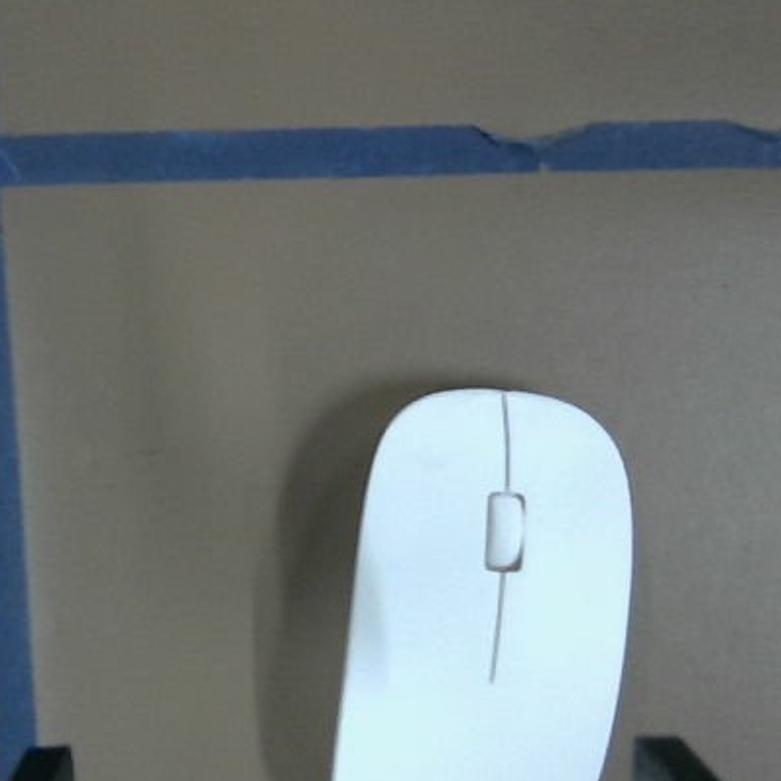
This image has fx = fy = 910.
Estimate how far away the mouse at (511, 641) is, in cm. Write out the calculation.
Physical span ~ 5.6 cm
Edges: (348, 624), (622, 654)
Span in the image = sqrt((622 - 348)**2 + (654 - 624)**2) = 276 px
Distance = focal length * physical span / span in the image = 910 * 5.6 / 276 = 18.5 cm
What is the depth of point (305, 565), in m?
0.200
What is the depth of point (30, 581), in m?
0.196
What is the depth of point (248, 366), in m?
0.191
